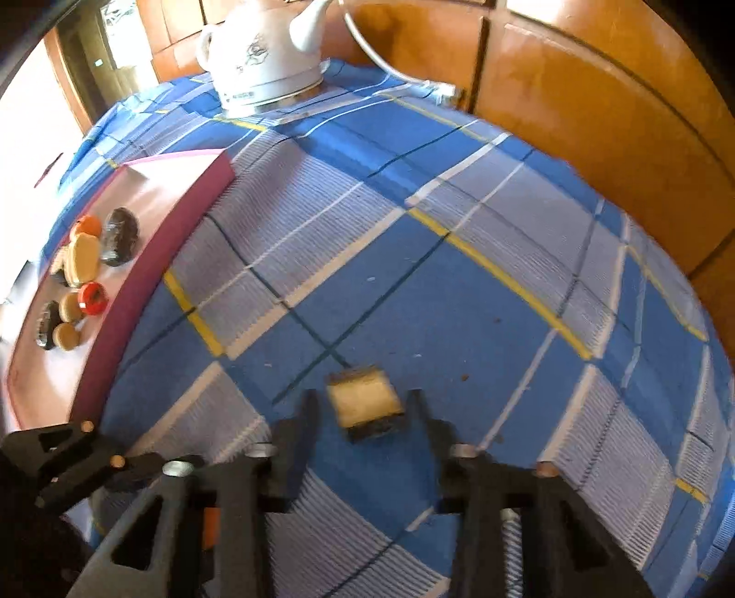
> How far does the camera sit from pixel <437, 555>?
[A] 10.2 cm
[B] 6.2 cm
[A] 10.2 cm
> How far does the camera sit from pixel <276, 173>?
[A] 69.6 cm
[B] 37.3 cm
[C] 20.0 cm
[C] 20.0 cm
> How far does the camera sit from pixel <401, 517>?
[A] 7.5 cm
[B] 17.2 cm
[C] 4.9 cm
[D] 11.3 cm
[D] 11.3 cm
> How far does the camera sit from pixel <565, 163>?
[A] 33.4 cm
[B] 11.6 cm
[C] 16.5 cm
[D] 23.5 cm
[D] 23.5 cm
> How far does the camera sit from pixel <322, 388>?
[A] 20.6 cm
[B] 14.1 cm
[B] 14.1 cm
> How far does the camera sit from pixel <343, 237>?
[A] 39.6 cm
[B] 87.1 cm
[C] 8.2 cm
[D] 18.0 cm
[D] 18.0 cm
